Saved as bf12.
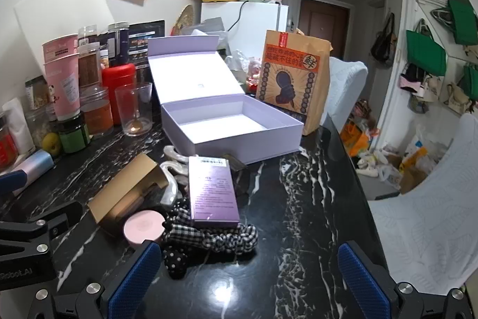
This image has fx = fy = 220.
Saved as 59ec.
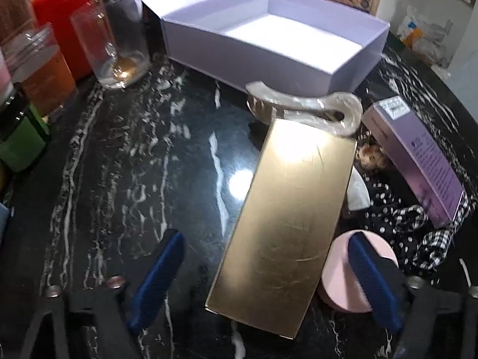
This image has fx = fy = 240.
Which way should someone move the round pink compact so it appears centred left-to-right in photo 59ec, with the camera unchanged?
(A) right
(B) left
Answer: (B)
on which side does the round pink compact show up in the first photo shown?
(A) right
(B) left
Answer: (B)
